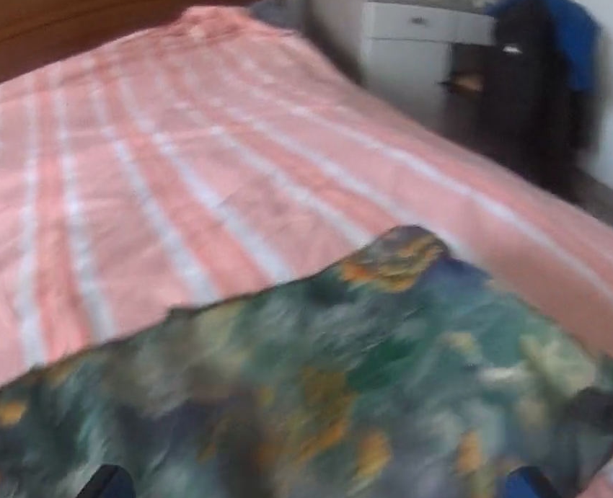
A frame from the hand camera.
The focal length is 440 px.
Question: I need to know: is the point at [11, 277] nearer the camera than the bed at [90, 211] is? Answer in JSON.
Answer: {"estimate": true}

Question: Not the pixel distance, the real one: how far is the bed at [90, 211] from the point at [593, 144], in mm? Answer in JSON.
Answer: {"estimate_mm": 2364}

Question: camera to the point at [408, 20] distance pls
Report lengths in mm. Answer in JSON.
Answer: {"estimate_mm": 1608}

Question: From the camera, how far is the point at [611, 277], in mm? Answer in JSON.
Answer: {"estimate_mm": 473}

Question: Say whether the point at [128, 9] is located less than 3000 millimetres from the camera that shot this. Answer in JSON.
Answer: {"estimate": true}

Question: Please report the distance between the lens and the point at [593, 144]. Report lengths in mm. Answer in JSON.
Answer: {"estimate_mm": 2010}

Question: camera to the point at [150, 230] distance pls
Report lengths in mm. Answer in JSON.
Answer: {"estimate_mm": 582}

